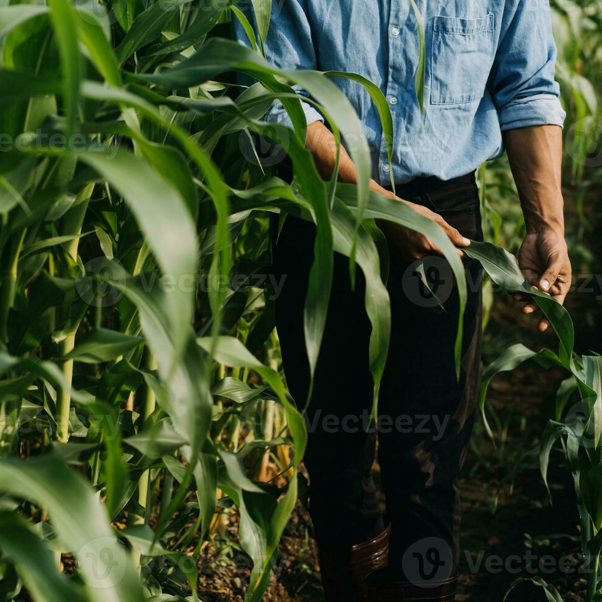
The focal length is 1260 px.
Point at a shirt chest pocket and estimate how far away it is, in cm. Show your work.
Location: (460, 59)
Endpoints: (449, 104), (469, 19)
Size in pixels = √((469 − 449)² + (104 − 19)²) = 87 px
Physical size ≈ 15.5 cm
Depth = focal length × physical size / size in pixels = 1260 × 15.5 / 87 = 224.5 cm
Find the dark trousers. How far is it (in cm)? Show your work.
Location: (403, 394)
Endpoints: (396, 575), (400, 188)
Size in pixels = √((400 − 396)² + (575 − 188)²) = 387 px
Physical size ≈ 70.7 cm
Depth = focal length × physical size / size in pixels = 1260 × 70.7 / 387 = 230.2 cm
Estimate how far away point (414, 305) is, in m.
2.255
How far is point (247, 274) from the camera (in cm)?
234.5
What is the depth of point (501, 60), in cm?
233.4
